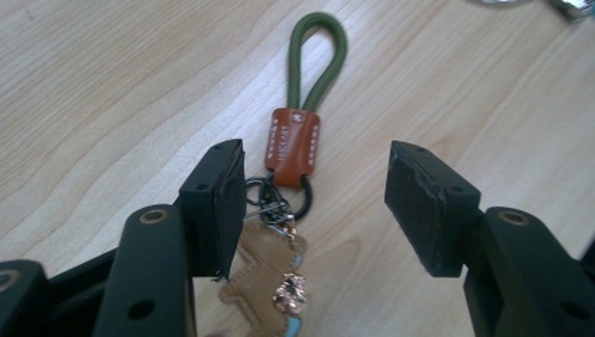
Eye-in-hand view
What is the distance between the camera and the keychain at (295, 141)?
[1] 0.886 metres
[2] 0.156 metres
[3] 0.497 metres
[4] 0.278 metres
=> 2
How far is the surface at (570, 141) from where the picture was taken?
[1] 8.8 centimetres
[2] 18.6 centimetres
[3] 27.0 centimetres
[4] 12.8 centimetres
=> 2
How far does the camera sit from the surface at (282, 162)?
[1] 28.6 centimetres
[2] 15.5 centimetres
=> 2
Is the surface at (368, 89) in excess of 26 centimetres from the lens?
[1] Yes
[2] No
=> 2
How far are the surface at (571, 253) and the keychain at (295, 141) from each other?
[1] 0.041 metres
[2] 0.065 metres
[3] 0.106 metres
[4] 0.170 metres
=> 4
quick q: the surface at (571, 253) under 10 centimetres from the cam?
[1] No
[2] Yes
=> 1
